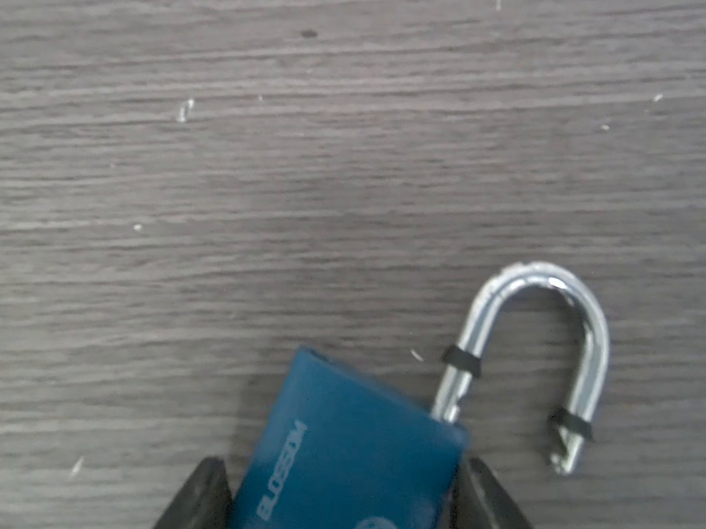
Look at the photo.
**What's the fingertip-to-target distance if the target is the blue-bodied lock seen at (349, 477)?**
About 0.9 centimeters.

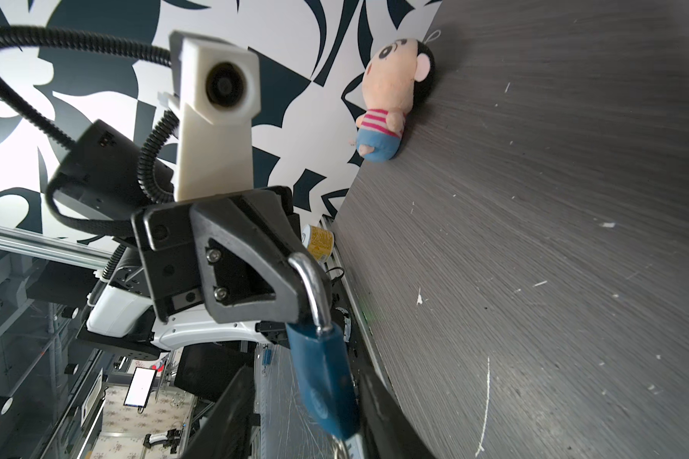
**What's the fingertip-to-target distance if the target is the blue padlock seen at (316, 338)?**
About 1.6 centimeters.

